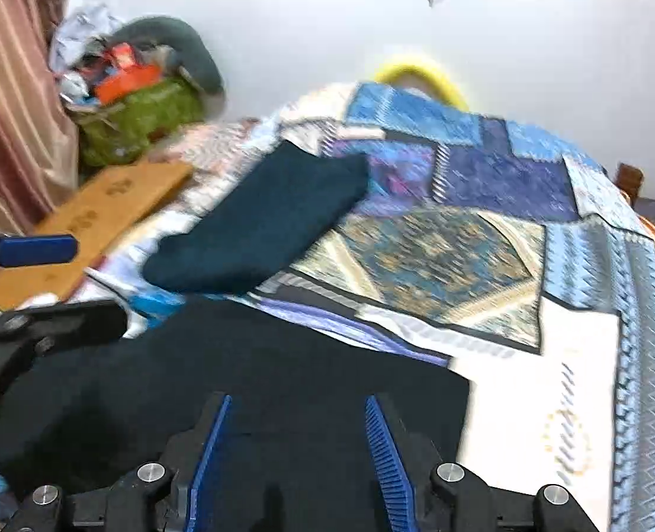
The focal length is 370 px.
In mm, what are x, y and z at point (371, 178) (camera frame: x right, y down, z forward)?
(70, -140, 570)

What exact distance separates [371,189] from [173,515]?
552 mm

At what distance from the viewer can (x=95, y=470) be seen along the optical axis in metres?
0.171

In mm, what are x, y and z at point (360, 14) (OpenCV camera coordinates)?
(146, -980, 1170)

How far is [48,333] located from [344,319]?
22.5 centimetres

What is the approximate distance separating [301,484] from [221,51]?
1.744m

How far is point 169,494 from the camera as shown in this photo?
6.0 centimetres

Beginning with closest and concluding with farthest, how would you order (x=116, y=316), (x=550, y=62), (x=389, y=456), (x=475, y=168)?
(x=389, y=456) < (x=116, y=316) < (x=475, y=168) < (x=550, y=62)

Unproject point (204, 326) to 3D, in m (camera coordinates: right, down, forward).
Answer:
(-0.095, 0.045, 0.267)

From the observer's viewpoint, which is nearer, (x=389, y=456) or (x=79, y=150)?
(x=389, y=456)

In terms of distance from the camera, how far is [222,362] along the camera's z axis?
0.771 ft

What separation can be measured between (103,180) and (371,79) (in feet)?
3.505

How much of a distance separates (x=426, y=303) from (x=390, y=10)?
130.1cm

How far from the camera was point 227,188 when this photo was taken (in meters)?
0.602

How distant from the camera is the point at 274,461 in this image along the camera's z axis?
172 mm

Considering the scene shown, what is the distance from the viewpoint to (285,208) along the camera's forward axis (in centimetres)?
48.7

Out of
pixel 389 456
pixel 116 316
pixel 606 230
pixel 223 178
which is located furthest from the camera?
pixel 223 178

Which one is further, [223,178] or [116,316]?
[223,178]

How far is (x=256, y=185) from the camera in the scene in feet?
1.809

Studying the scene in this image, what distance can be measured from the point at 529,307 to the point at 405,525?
304 mm

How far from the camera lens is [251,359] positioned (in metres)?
0.236

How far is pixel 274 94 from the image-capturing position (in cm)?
152.1
